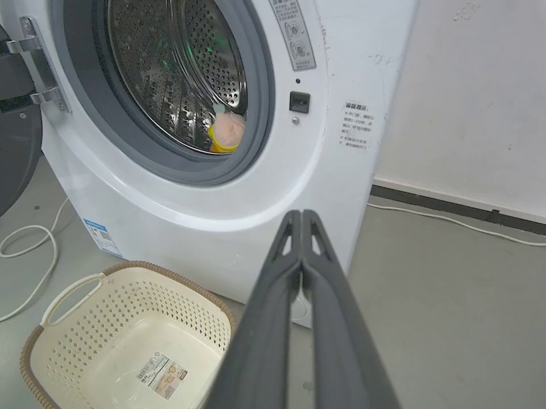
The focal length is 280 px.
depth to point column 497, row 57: 58.5 cm
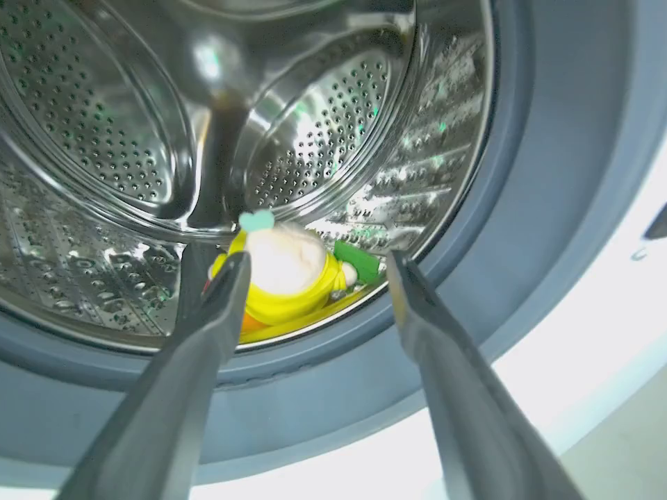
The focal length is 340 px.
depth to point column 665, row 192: 13.8 cm
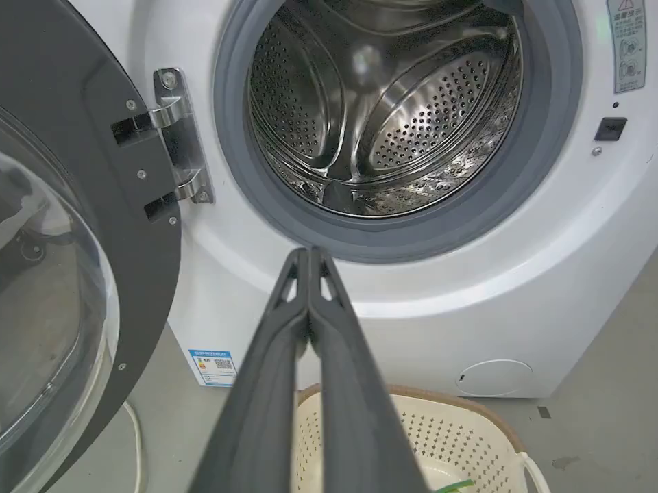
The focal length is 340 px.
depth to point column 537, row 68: 29.8 cm
